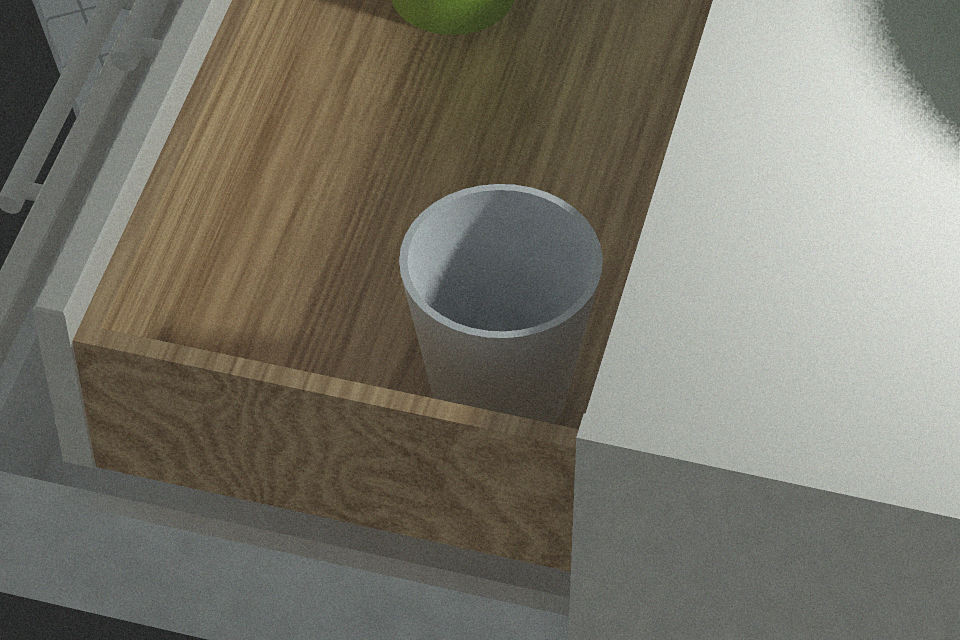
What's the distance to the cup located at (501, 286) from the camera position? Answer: 40.7 inches.
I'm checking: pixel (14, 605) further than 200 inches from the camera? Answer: No.
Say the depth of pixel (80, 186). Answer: 44.9 inches.
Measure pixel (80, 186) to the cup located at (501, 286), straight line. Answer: 8.2 inches.
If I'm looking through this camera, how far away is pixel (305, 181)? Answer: 43.7 inches.
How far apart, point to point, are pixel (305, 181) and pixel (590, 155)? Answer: 4.6 inches.
